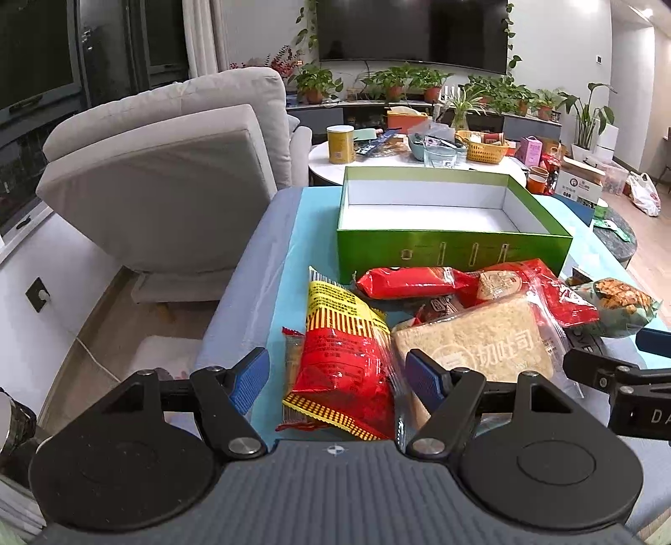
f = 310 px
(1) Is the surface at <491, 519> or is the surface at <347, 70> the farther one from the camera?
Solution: The surface at <347, 70>.
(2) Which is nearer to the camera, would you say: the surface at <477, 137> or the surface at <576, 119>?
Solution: The surface at <477, 137>.
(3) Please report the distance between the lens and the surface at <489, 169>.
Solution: 91 cm.
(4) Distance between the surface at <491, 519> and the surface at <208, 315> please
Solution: 108 cm.
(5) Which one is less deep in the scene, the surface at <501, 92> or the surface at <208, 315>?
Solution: The surface at <208, 315>.
